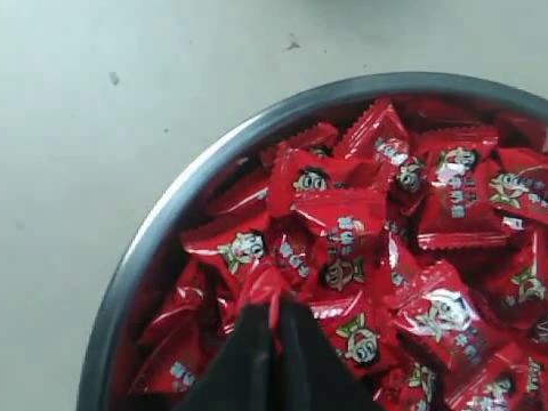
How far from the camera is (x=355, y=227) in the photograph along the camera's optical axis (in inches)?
7.23

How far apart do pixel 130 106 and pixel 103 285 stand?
0.072 meters

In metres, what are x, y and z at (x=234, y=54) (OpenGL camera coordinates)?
(-0.017, 0.064, -0.239)

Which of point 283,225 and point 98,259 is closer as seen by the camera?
point 283,225

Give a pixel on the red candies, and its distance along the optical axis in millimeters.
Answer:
[462, 207], 195 millimeters

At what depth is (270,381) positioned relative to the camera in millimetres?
93

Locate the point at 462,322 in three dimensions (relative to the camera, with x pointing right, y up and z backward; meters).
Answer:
(0.062, -0.038, -0.185)

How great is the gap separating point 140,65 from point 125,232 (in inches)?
2.75

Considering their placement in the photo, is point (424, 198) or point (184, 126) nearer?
point (424, 198)

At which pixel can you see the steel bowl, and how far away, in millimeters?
(143, 252), 176 millimeters

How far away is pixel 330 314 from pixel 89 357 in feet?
0.241

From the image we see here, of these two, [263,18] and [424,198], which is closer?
[424,198]

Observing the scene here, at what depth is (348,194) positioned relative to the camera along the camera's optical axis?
190 millimetres

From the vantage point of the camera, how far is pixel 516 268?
0.200 meters

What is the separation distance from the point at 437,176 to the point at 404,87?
0.114 ft

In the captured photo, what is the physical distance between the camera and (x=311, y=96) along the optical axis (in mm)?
197

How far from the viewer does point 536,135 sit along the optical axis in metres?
0.217

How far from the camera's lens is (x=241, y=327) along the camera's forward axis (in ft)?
0.339

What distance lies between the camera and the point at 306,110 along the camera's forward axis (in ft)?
0.640
